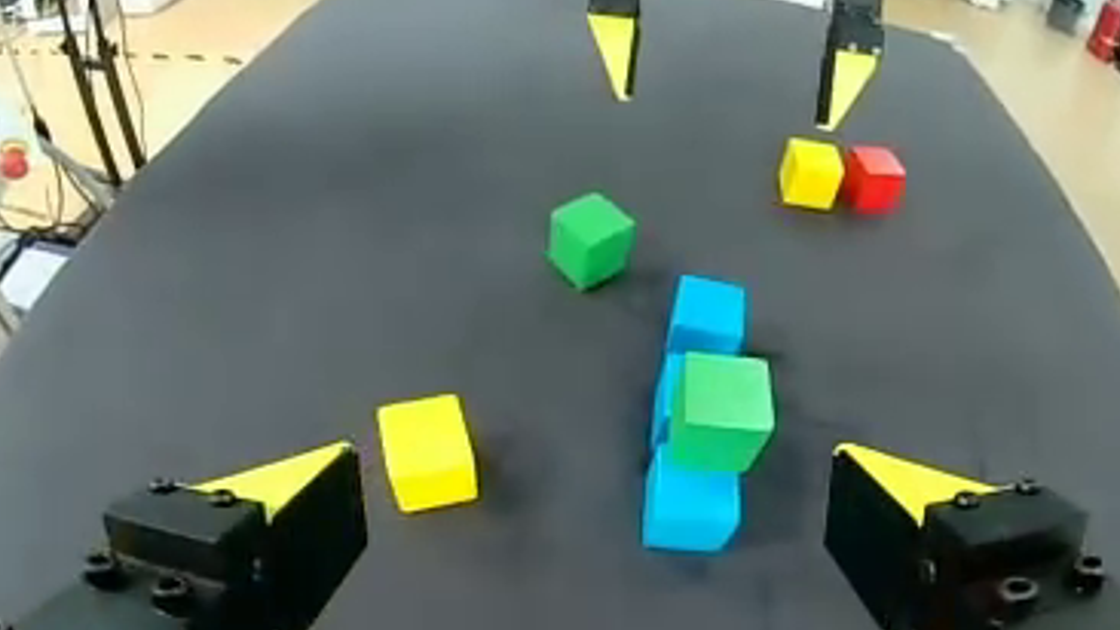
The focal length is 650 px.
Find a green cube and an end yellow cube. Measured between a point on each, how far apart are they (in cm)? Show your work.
Green cube: at (589, 249), depth ≈ 30.0 cm
End yellow cube: at (815, 172), depth ≈ 37.7 cm
Difference across the image ≈ 13.9 cm
Depth difference = 37.7 − 30.0 = 7.7 cm
Total distance = √(difference across the image² + depth difference²) = √(13.9² + 7.7²) = 15.9 cm
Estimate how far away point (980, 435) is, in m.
0.27
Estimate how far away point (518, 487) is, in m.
0.23
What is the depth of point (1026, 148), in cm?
50.4
